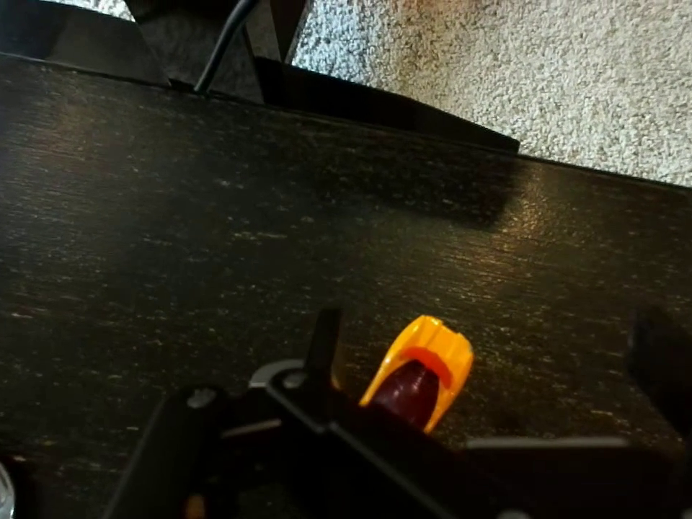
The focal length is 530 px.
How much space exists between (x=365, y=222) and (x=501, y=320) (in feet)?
0.237

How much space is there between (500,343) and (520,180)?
0.248 feet

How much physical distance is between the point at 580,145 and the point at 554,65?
0.421 feet

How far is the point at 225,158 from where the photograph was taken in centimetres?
23.9

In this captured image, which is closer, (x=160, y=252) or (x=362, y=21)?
(x=160, y=252)

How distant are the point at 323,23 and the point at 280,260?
2.109 feet

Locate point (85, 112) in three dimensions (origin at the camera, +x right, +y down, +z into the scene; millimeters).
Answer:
(-114, -64, 243)

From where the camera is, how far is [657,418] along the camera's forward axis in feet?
0.687

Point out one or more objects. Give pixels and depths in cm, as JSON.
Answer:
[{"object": "counter", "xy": [176, 238], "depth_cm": 22.9}]

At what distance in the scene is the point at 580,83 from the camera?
72.5 centimetres

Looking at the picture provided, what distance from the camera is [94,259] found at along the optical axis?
227mm

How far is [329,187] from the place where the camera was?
235mm

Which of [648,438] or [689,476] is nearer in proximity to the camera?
[689,476]

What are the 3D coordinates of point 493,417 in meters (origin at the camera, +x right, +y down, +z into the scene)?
(0.060, 0.064, 0.210)

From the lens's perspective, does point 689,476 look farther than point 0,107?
No

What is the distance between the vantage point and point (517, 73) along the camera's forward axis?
0.735 m

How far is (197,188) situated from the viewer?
235 millimetres

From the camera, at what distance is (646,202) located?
0.234 meters
